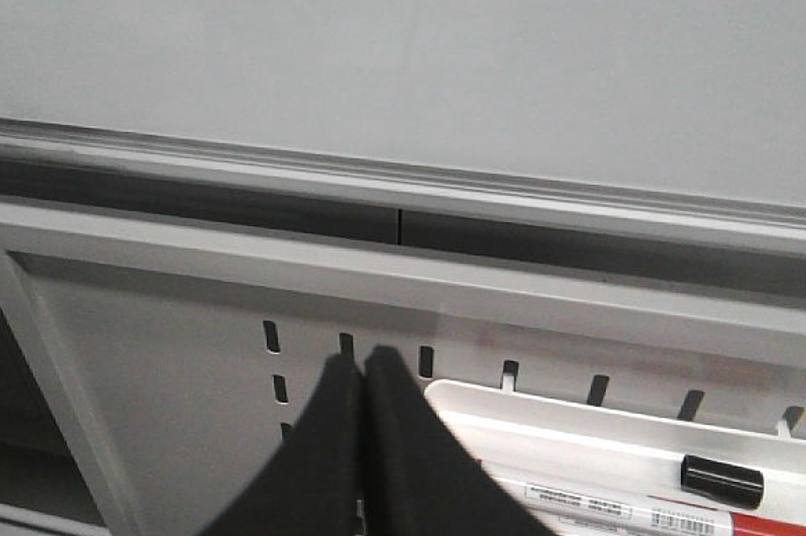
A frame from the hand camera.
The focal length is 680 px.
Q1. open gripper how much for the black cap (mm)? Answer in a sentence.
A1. The estimated width of the black cap is 19 millimetres.

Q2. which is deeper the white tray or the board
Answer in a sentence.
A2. Looking at the white tray and the board, the one further back is the white tray.

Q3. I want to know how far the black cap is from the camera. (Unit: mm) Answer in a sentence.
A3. Along the camera's viewing axis, the black cap is 316 millimetres out.

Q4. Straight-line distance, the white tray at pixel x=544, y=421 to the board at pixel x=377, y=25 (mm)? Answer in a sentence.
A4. A string stretched from the white tray to the board would measure 218 millimetres.

